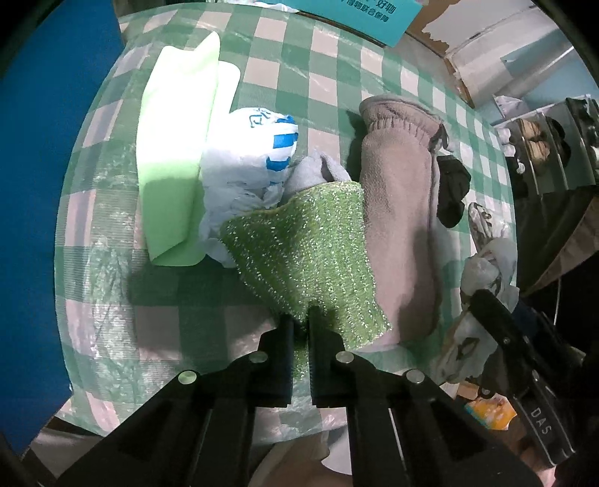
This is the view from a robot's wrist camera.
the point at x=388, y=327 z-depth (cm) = 13.0
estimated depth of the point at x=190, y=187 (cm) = 12.4
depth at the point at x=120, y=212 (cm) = 10.6
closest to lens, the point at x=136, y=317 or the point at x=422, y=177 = point at x=136, y=317
